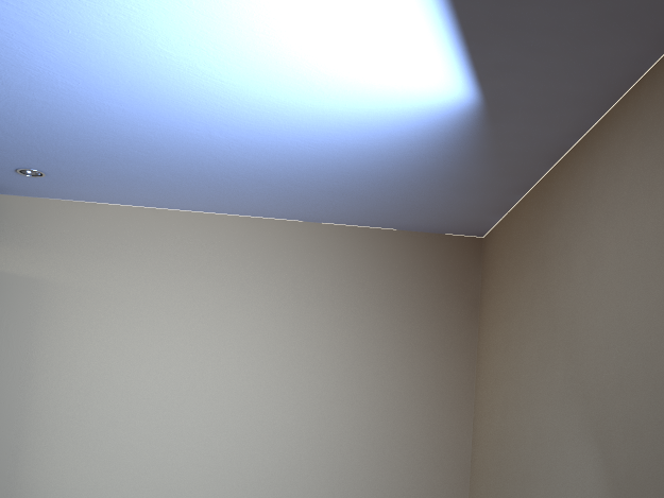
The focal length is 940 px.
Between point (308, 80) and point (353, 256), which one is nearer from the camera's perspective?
point (308, 80)

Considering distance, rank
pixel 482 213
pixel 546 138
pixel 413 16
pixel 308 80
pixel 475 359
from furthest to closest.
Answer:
pixel 475 359, pixel 482 213, pixel 546 138, pixel 308 80, pixel 413 16

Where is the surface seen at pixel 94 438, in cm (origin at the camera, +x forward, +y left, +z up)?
(745, 191, -152)

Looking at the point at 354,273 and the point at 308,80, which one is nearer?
the point at 308,80

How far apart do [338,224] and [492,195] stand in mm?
1599

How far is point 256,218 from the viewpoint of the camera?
792 centimetres

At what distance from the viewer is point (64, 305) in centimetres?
766

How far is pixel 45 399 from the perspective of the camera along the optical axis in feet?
24.6

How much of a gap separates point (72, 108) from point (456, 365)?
148 inches

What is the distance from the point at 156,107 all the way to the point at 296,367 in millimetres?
2864

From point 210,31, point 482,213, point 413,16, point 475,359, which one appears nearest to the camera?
point 413,16

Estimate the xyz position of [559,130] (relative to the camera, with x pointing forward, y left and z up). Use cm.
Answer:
(542, -128, 67)

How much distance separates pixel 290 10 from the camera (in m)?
4.24

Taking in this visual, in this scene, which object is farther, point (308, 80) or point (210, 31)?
point (308, 80)

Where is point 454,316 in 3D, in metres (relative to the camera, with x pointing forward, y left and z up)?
(7.84, -1.02, -0.57)

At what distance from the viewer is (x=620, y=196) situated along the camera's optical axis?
4.75 metres

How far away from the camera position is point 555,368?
18.2 ft

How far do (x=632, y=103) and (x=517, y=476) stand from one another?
8.54 ft

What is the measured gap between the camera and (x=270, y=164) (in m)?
6.45

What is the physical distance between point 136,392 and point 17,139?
230 cm

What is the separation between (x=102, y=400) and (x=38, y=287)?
1.07 meters

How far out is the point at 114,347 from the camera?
7609 millimetres

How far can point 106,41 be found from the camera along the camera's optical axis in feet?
15.5
